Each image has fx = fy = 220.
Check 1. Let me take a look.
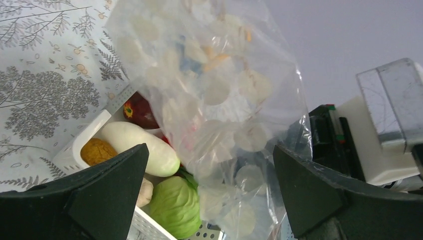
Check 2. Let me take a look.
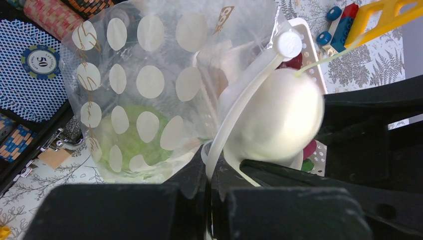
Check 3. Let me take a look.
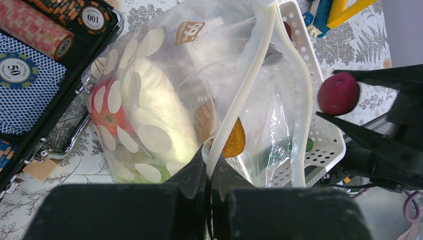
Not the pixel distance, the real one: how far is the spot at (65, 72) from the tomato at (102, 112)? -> ~11.4 centimetres
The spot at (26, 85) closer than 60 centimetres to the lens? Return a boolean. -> True
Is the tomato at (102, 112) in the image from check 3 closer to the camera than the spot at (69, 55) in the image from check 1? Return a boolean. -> True
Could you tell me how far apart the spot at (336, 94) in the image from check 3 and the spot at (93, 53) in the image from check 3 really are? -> ~29.1 centimetres
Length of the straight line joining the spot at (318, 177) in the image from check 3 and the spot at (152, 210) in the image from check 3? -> ~40.1 centimetres
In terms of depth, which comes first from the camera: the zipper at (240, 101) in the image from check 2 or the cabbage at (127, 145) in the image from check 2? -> The zipper
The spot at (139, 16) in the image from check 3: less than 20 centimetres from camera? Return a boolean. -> False
